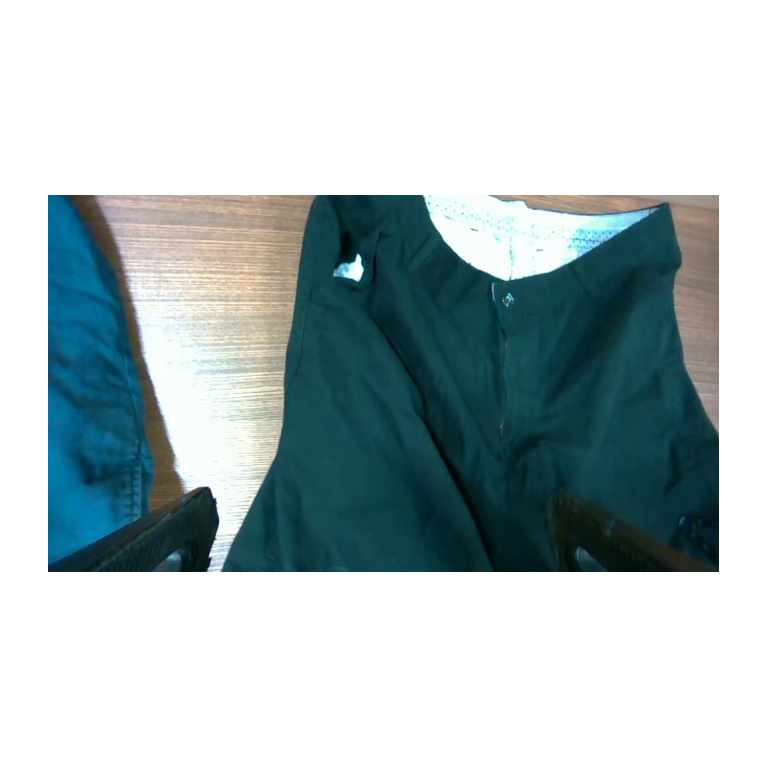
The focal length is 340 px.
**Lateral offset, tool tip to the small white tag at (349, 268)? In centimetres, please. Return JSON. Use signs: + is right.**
{"right_cm": -3}

